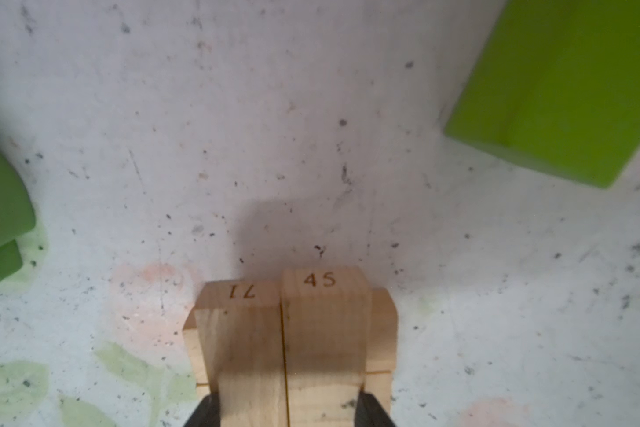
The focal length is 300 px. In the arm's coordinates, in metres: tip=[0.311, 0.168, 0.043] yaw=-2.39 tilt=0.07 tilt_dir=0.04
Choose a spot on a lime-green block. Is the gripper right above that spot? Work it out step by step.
Lime-green block: pixel (604, 35)
Spot straight below the gripper: (283, 408)
Gap right in the image ≈ 0.062 m
Gap up in the image ≈ 0.095 m
Image right, in the arm's axes = (cos(yaw), sin(yaw)) = (cos(-2.39), sin(-2.39)) = (-0.731, -0.683)
Image up, in the arm's axes = (-sin(yaw), cos(yaw)) = (0.683, -0.731)
Move = gap right * image right + gap up * image up = 0.062 * (-0.731, -0.683) + 0.095 * (0.683, -0.731) = (0.020, -0.112) m
New position = tip + move = (0.311, 0.168) + (0.020, -0.112) = (0.331, 0.056) m
Length of the move = sqrt(0.020^2 + (-0.112)^2) = 0.114 m
Lined up (within 0.02 m)? 0.114 >= 0.02, so no
